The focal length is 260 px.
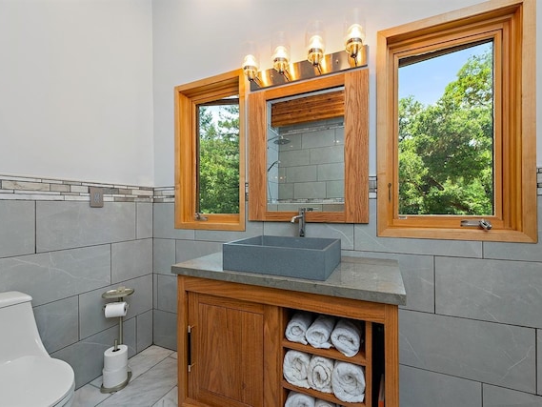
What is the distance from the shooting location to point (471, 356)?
1.23 meters

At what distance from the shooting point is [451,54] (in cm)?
137

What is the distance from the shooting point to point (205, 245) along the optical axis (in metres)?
1.93

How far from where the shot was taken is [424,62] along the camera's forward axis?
1.42 meters

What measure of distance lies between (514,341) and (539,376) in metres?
0.16

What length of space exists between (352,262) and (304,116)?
0.92 meters

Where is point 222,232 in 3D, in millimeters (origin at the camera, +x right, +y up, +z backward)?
(-345, -205, -1880)

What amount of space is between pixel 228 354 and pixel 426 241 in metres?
1.13

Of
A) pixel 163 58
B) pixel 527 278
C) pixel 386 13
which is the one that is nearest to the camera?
pixel 527 278

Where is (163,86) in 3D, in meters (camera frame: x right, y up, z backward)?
(-0.85, 0.93, -2.10)

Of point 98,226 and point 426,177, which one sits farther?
point 98,226

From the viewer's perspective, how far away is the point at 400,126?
4.82 ft

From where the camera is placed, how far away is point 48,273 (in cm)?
151

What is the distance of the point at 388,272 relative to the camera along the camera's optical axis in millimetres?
1181

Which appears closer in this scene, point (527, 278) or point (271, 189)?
point (527, 278)

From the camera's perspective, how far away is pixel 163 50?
209 centimetres

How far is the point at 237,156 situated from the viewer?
74.9 inches

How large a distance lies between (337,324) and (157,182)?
1714 millimetres

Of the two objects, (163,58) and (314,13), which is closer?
(314,13)

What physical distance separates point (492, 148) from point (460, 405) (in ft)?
4.18

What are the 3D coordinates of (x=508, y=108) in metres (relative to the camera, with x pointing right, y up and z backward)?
(1.16, 0.46, -1.25)

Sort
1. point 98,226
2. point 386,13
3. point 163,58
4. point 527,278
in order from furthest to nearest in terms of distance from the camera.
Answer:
point 163,58, point 98,226, point 386,13, point 527,278

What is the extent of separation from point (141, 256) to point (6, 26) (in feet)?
4.96
